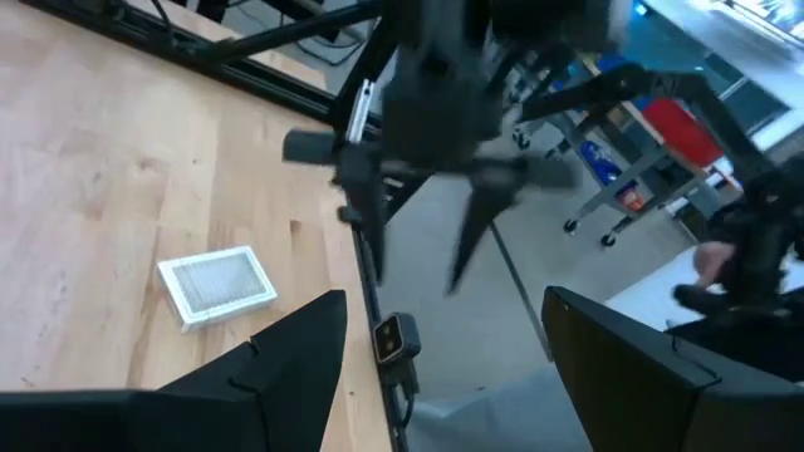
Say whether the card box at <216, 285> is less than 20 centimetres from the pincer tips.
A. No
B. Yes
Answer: A
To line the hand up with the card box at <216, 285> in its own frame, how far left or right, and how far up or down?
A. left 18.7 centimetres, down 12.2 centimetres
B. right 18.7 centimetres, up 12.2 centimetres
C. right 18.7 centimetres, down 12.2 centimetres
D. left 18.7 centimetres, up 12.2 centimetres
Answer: A
